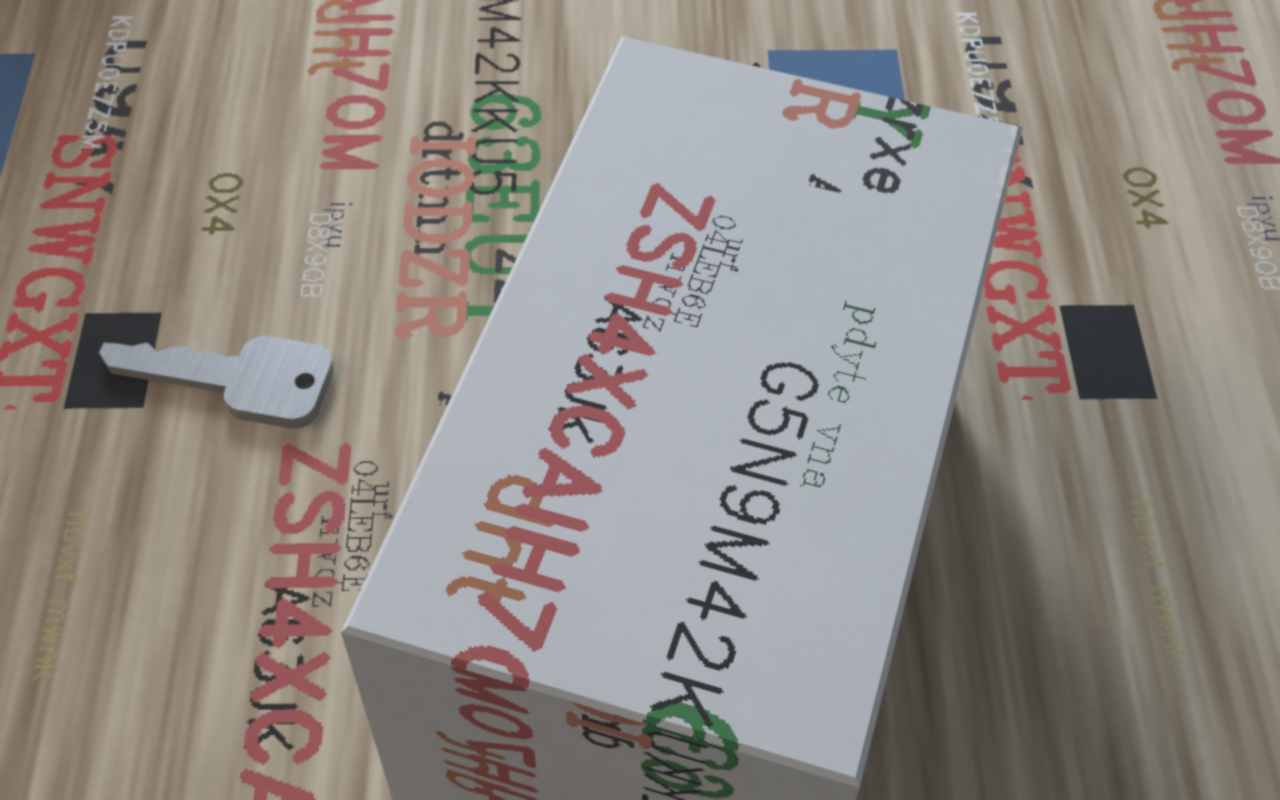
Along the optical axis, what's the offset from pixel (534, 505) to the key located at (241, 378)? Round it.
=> Depth difference is 10 centimetres.
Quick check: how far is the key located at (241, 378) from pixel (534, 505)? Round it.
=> Just about 12 centimetres.
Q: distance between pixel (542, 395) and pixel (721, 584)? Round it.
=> That's roughly 4 centimetres.
